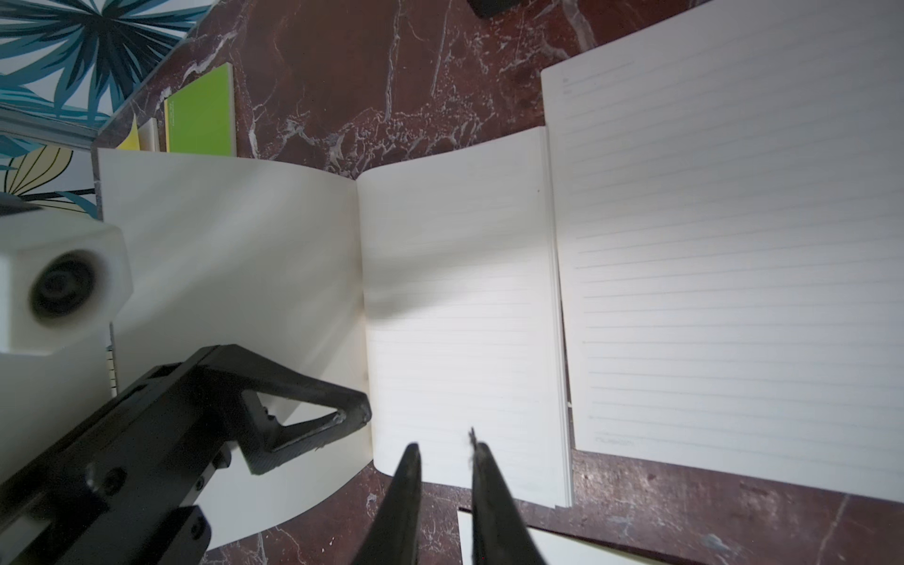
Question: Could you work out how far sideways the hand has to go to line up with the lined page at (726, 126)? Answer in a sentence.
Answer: The lateral move that lines the hand up with the lined page at (726, 126) is 13.2 centimetres to the right.

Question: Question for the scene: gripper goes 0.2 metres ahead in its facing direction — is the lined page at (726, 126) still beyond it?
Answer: no

